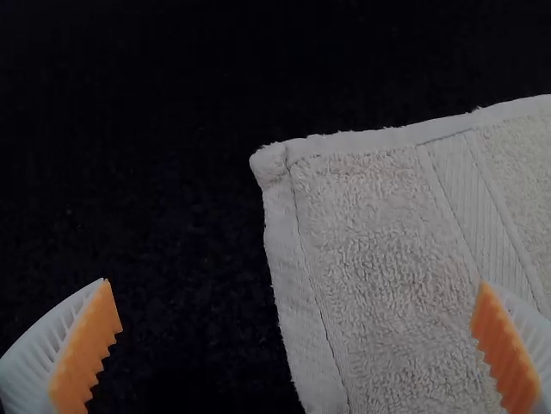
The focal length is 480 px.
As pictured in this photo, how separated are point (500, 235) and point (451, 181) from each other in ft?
0.086

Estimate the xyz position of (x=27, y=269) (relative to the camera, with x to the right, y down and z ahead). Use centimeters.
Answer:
(-10.1, 2.0, 14.6)

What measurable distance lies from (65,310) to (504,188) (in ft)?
0.483

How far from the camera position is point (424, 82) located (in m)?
0.183

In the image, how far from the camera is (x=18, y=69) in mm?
198

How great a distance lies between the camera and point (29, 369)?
0.078 m

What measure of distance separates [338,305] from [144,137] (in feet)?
0.317

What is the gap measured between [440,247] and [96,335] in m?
0.107

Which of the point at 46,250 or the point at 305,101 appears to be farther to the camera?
the point at 305,101

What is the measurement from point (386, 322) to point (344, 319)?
0.50 inches

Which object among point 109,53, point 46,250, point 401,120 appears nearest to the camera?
point 46,250

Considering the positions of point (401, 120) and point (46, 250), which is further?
point (401, 120)

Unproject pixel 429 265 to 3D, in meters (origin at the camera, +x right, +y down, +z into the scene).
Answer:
(0.041, 0.016, 0.145)

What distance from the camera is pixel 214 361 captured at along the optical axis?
0.133 m

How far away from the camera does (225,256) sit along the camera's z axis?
5.85 inches

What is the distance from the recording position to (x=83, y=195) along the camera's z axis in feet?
0.525

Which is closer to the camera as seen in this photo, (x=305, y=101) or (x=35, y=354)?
(x=35, y=354)

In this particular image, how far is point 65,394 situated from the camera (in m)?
0.081

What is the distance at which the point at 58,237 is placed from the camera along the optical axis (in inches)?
5.99

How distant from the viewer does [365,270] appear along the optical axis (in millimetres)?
145

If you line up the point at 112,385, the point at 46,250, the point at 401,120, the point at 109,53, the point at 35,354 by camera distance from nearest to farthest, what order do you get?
the point at 35,354, the point at 112,385, the point at 46,250, the point at 401,120, the point at 109,53

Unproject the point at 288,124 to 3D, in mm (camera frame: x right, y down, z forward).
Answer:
(-4, -33, 173)

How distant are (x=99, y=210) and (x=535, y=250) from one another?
155mm
